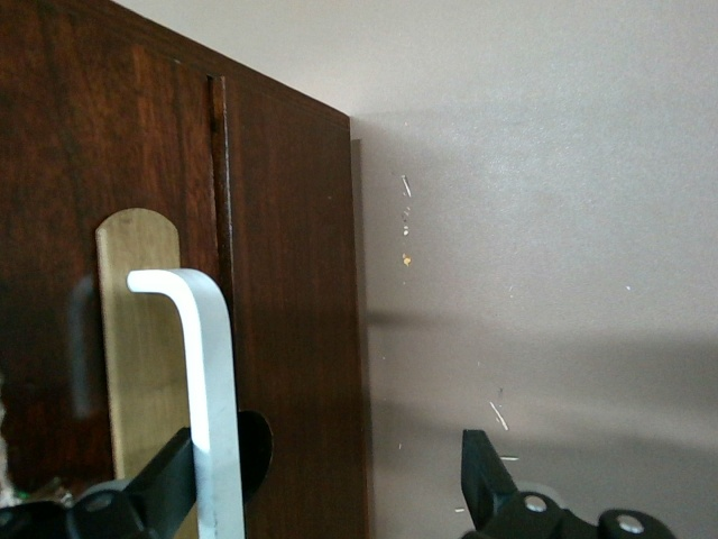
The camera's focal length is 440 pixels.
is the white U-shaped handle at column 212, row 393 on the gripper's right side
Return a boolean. false
